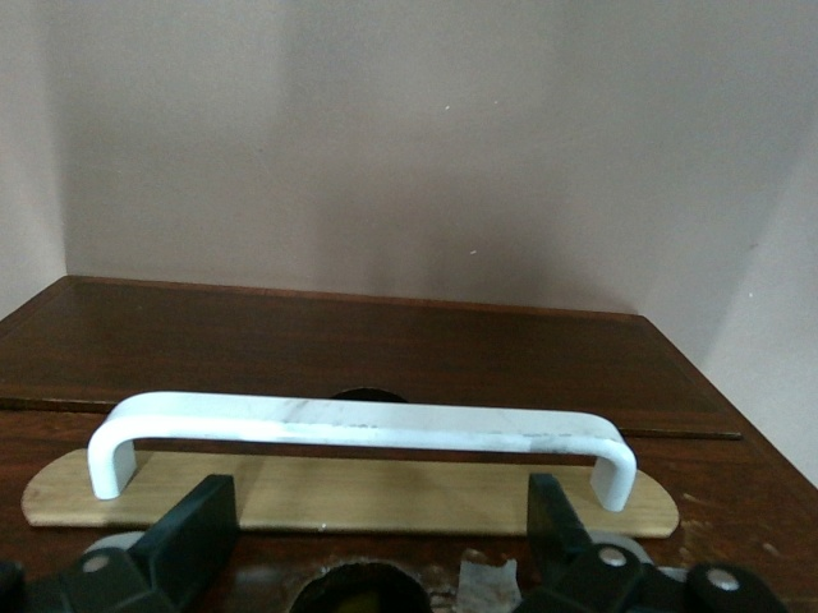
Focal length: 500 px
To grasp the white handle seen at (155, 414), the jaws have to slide left.
